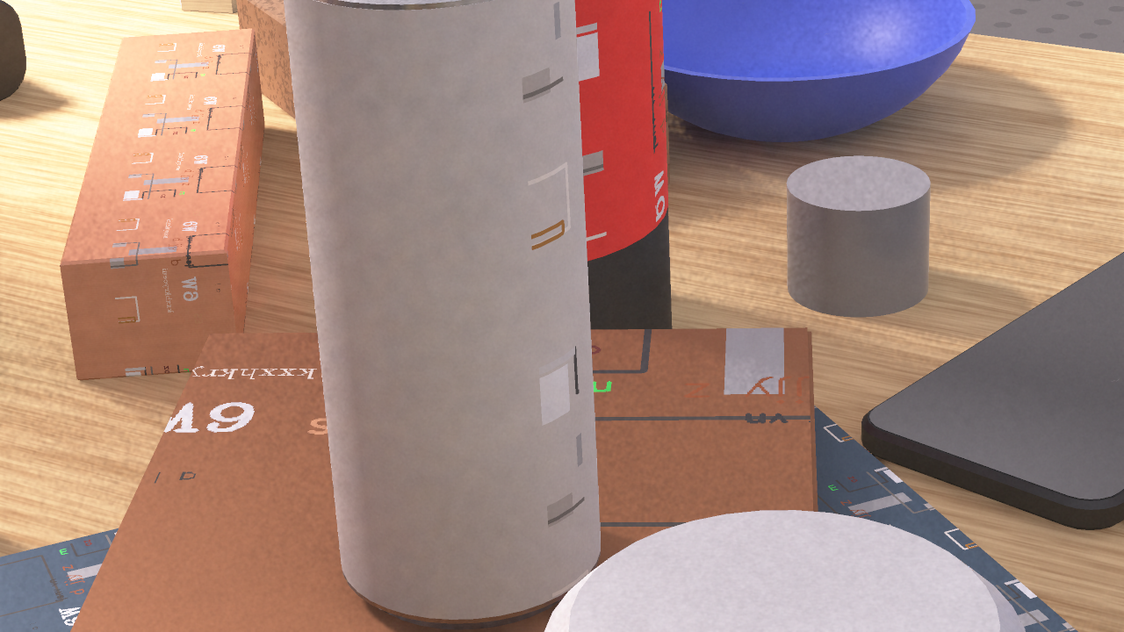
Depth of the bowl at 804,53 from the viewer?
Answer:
0.870 m.
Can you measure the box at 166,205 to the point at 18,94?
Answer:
0.222 m.
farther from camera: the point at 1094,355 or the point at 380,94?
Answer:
The point at 1094,355.
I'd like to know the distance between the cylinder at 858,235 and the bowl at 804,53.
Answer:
0.204 m.
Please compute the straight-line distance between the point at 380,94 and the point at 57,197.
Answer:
0.396 m.
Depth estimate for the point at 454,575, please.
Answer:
0.468 m.
